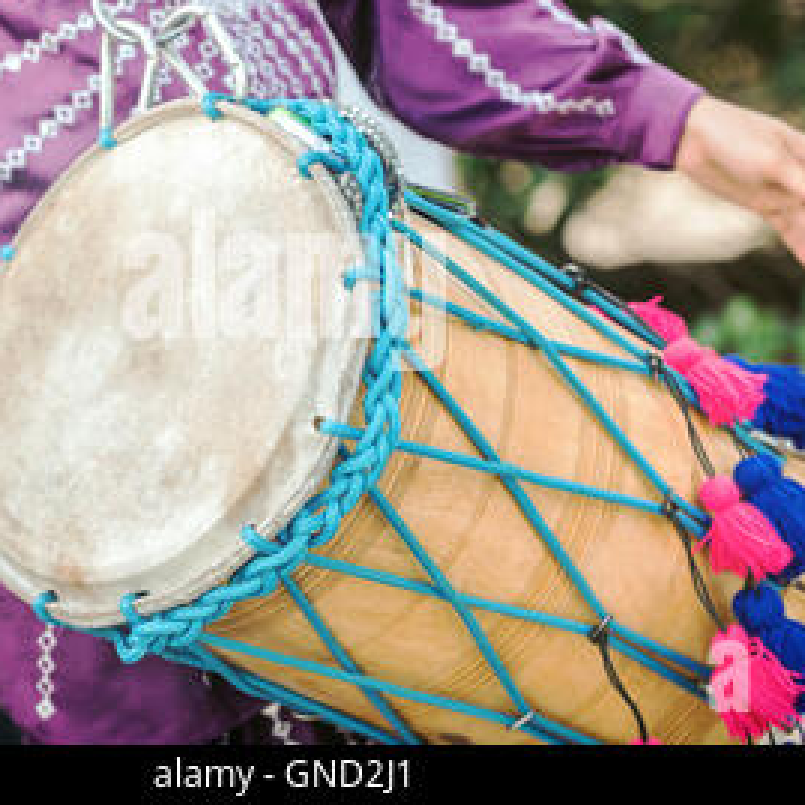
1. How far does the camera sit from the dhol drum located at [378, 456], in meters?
1.209 m.
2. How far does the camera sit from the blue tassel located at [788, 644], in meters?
1.333 m.
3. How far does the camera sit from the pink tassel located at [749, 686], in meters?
1.328 m.
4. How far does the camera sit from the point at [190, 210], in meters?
1.278 m.
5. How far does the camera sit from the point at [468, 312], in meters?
1.317 m.
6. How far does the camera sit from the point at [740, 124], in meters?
1.472 m.
